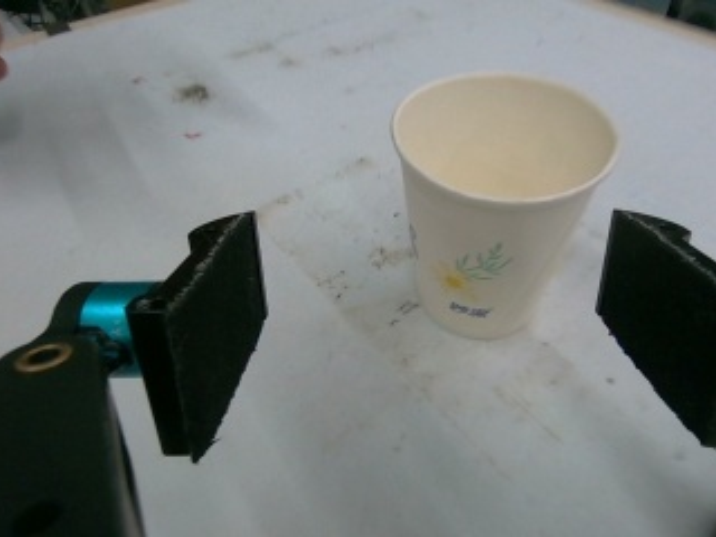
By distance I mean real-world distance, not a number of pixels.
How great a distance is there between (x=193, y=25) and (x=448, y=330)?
0.380 meters

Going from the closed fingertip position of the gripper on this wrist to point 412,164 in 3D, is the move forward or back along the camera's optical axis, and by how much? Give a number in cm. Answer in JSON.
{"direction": "forward", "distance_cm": 3.2}

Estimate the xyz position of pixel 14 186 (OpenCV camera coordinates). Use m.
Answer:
(-0.192, -0.046, 0.286)

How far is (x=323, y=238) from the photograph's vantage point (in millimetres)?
239

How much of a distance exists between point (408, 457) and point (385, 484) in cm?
1.1

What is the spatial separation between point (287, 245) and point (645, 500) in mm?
176

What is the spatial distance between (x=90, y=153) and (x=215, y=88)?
0.314ft

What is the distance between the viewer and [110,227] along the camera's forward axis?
0.257 metres

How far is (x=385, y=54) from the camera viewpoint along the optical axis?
372 mm

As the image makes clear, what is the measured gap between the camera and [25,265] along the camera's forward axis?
242 mm

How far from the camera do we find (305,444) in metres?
0.170

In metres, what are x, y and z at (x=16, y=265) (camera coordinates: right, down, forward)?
(-0.162, -0.002, 0.243)

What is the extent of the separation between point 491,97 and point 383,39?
0.252m

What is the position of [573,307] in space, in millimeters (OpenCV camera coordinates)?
(91, 16, 199)

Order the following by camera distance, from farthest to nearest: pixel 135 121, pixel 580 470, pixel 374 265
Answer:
1. pixel 135 121
2. pixel 374 265
3. pixel 580 470

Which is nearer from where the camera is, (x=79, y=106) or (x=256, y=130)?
(x=256, y=130)

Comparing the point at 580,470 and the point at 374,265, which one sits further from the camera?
the point at 374,265

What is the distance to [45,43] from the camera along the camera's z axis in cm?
42.2

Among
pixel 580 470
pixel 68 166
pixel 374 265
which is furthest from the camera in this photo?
pixel 68 166

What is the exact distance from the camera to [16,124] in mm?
336

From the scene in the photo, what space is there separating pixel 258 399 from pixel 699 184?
246 mm

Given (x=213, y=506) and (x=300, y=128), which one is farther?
(x=300, y=128)

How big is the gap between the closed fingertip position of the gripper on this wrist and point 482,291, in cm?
6.1

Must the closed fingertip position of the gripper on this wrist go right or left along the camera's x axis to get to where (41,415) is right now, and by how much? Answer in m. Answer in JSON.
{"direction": "left", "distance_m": 0.054}

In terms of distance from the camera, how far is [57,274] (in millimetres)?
237

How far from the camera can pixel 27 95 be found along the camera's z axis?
1.189 feet

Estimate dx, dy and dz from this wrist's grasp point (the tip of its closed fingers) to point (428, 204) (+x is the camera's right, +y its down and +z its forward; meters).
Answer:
(0.005, -0.026, 0.036)
